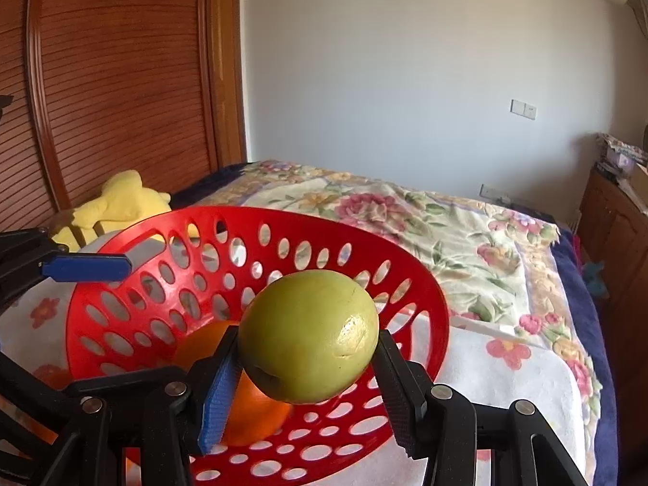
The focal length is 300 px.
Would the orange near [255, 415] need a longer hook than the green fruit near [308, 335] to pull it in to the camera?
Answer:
yes
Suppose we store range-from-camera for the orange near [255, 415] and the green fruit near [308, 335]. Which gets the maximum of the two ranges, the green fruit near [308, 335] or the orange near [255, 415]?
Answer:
the orange
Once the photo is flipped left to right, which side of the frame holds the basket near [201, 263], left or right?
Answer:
right
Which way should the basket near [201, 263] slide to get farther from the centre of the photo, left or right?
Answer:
left
